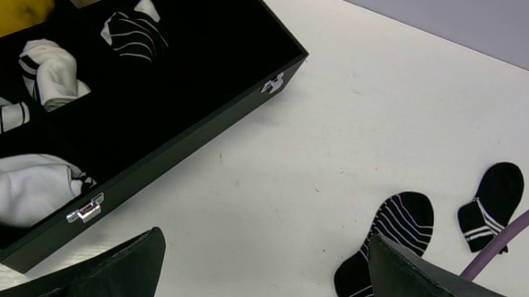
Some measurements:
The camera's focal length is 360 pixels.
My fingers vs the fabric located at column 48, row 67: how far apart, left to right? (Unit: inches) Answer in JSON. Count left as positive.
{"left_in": 8.0}

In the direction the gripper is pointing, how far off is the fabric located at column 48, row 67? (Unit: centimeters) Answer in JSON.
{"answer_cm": 20.6}

